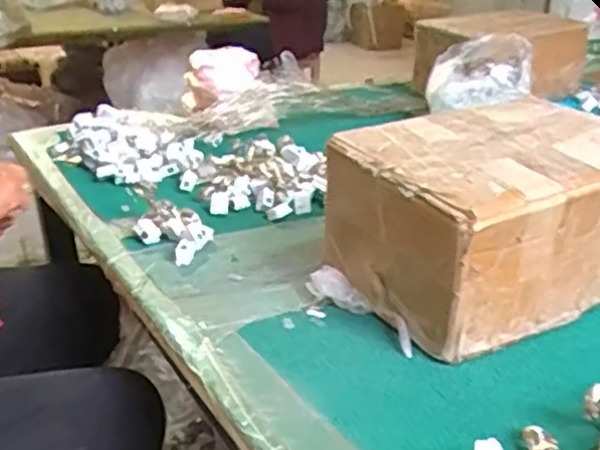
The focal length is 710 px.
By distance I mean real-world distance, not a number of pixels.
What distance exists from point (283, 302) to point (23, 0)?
2.074 m

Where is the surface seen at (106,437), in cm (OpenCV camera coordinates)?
(-20.1, 22.0, 73.7)

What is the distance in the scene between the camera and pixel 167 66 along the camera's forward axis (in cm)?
248.5

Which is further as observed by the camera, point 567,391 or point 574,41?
point 574,41

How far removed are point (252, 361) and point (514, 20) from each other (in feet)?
3.306

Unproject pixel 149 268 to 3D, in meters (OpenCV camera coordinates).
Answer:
(-0.157, 0.046, 0.740)

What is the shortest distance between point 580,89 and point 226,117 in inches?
26.96

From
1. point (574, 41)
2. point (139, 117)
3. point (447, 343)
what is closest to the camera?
point (447, 343)

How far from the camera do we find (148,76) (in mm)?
2513

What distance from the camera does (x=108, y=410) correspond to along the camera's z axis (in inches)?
29.19

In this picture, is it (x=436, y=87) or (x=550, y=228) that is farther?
(x=436, y=87)

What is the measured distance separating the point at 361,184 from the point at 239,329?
0.561 feet

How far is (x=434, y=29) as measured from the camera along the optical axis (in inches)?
50.54

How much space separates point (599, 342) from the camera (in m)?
0.617

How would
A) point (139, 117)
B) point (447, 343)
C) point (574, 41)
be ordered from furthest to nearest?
1. point (574, 41)
2. point (139, 117)
3. point (447, 343)

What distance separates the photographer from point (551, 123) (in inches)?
26.62

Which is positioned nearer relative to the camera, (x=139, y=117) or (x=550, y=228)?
(x=550, y=228)

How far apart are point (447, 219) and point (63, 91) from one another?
2.543m

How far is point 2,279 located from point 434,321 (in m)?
0.625

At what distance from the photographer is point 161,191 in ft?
3.030

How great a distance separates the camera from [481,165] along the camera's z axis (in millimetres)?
594

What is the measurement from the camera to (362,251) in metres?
0.651

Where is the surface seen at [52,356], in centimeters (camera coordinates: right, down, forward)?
(-32.9, 17.4, 94.5)
